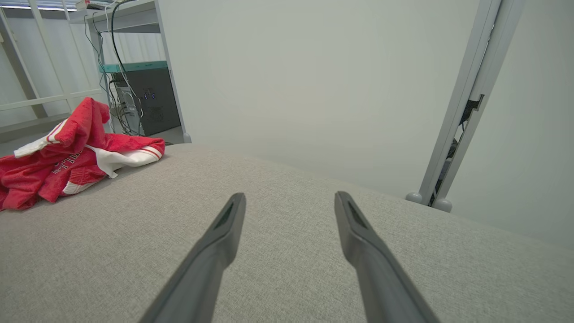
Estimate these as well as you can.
In terms of distance to the camera, between the spot at (154, 223) and the garment near (67, 166) the larger belongs to the garment near (67, 166).
Seen from the camera, of the spot at (166, 113) and the spot at (505, 208) the further one is the spot at (166, 113).
The distance from the camera to the spot at (316, 94) is 59 cm.
Between the spot at (269, 29) and the spot at (432, 277), the one more in the foreground is the spot at (432, 277).
The garment near (67, 166) and the spot at (269, 29) sit about 53 cm from each other.
